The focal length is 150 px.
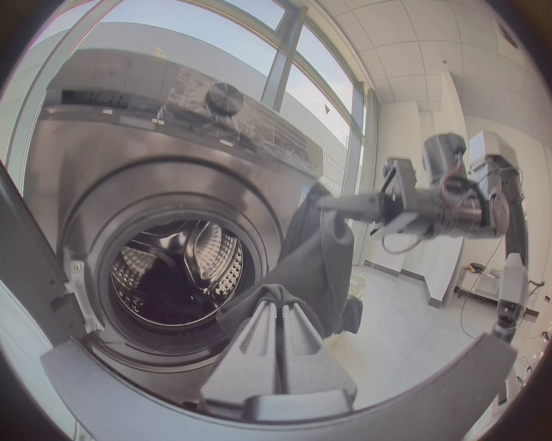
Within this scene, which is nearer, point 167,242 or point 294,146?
point 294,146

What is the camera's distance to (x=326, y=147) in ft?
4.812

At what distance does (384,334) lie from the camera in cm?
68.8

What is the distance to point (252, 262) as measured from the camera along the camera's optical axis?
0.314m

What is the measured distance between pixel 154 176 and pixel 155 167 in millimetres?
12

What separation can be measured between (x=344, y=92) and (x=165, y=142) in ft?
7.593

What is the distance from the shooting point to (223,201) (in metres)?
0.240

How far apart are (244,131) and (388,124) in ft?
8.657

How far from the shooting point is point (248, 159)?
0.244m

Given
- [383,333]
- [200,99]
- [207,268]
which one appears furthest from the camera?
[383,333]

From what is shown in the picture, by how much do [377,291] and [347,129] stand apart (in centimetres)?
199.5

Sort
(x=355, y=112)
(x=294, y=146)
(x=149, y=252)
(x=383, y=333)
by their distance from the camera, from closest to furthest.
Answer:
(x=294, y=146) < (x=149, y=252) < (x=383, y=333) < (x=355, y=112)

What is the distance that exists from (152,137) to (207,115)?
0.266 ft

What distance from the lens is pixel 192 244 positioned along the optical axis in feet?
1.579

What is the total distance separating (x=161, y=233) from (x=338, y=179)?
1.945 meters

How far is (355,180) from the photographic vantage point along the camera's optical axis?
74.80 inches

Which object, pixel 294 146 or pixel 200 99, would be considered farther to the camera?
pixel 294 146

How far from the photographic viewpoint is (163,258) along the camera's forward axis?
1.358ft

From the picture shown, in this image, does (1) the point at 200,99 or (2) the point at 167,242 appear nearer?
(1) the point at 200,99

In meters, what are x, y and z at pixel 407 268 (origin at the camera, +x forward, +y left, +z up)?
(1.777, -2.029, -0.740)

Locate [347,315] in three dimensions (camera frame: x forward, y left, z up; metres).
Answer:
(0.495, -0.282, -0.379)

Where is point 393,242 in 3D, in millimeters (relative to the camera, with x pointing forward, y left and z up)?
(1684, -1578, -305)

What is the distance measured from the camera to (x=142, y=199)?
15.9cm
